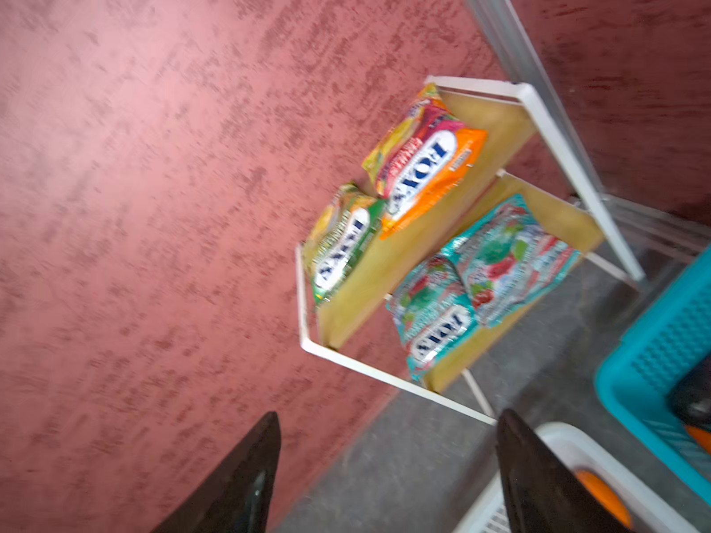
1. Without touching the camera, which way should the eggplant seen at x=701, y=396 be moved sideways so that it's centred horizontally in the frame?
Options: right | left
left
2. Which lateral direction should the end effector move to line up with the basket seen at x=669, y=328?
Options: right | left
right
